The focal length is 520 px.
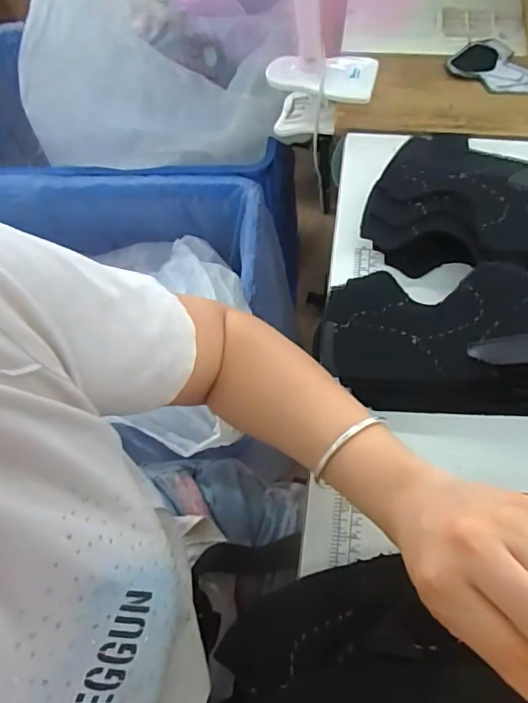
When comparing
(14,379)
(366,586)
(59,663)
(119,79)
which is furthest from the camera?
(119,79)

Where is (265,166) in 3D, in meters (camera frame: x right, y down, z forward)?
(0.007, -0.319, 0.908)

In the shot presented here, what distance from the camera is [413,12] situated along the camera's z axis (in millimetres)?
756

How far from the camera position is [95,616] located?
274 mm

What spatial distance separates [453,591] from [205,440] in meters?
0.437

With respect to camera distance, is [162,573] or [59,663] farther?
[162,573]

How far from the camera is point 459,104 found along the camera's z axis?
0.623 m

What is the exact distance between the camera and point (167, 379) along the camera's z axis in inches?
13.74

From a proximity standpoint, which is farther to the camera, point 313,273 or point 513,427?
point 313,273

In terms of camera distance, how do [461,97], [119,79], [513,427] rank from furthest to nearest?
[119,79]
[461,97]
[513,427]

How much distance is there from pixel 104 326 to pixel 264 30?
1011 millimetres

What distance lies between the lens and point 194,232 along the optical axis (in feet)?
3.120

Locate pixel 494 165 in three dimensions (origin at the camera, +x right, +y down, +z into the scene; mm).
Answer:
(227, -182, 491)

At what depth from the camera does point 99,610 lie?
274 mm

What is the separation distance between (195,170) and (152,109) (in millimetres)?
114

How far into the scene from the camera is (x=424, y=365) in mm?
423

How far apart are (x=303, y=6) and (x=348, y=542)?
1.909ft

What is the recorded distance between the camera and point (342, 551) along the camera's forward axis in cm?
40.4

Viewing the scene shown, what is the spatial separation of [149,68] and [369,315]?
0.683 m

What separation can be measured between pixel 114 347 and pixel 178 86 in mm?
731

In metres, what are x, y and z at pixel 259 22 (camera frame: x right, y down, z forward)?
(-0.004, -0.673, 1.084)

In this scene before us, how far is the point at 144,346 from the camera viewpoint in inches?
12.65

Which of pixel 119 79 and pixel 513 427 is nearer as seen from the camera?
pixel 513 427
